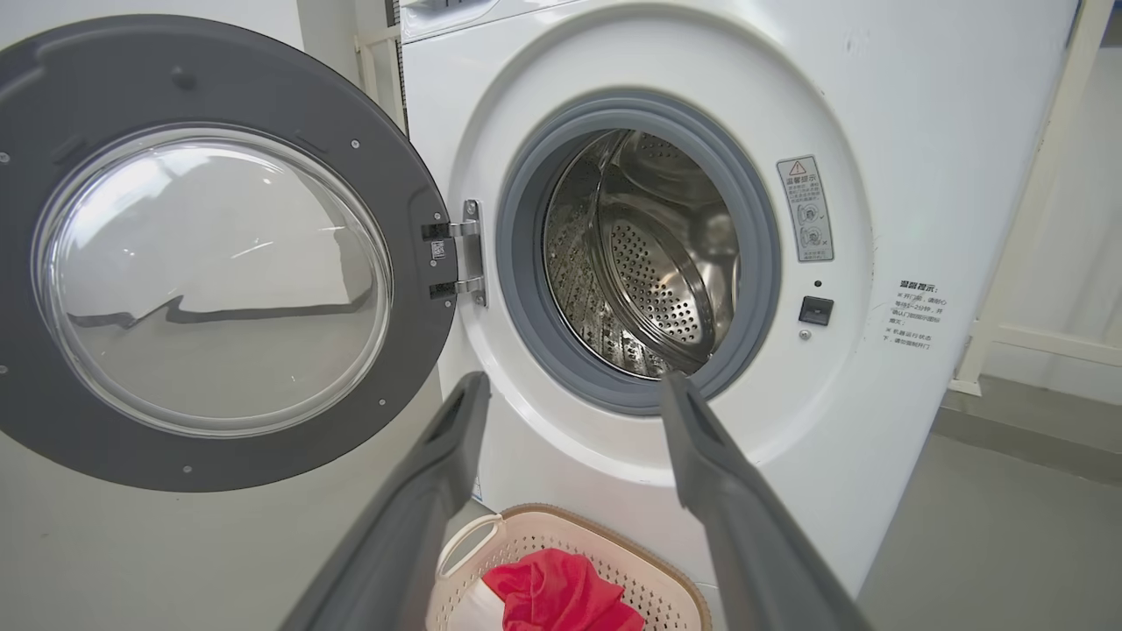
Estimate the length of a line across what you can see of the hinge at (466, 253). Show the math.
True size ≈ 11.6 cm
Edge pixels: (463, 203), (469, 293)
Apparent size = √((469 − 463)² + (293 − 203)²) = 90 px
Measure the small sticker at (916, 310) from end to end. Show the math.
True size ≈ 4.8 cm
Edge pixels: (905, 348), (925, 283)
Apparent size = √((925 − 905)² + (348 − 283)²) = 68 px
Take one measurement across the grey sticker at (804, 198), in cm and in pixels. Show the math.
True size ≈ 8.1 cm
Edge pixels: (795, 158), (819, 260)
Apparent size = √((819 − 795)² + (260 − 158)²) = 105 px
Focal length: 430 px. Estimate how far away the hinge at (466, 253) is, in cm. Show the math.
Distance = focal length × true size / apparent size = 430 × 11.6 / 90 = 55.4 cm
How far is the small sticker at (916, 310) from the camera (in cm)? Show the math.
Distance = focal length × true size / apparent size = 430 × 4.8 / 68 = 30.4 cm
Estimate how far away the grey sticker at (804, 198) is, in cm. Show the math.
Distance = focal length × true size / apparent size = 430 × 8.1 / 105 = 33.2 cm
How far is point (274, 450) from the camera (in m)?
0.49
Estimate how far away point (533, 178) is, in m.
0.50
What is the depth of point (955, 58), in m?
0.24
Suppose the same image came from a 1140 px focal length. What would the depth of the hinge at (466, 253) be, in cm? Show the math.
Distance = focal length × true size / apparent size = 1140 × 11.6 / 90 = 146.9 cm
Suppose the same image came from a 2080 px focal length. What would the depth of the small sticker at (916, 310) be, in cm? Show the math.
Distance = focal length × true size / apparent size = 2080 × 4.8 / 68 = 146.8 cm
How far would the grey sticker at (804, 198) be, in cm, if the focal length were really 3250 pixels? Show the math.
Distance = focal length × true size / apparent size = 3250 × 8.1 / 105 = 250.7 cm
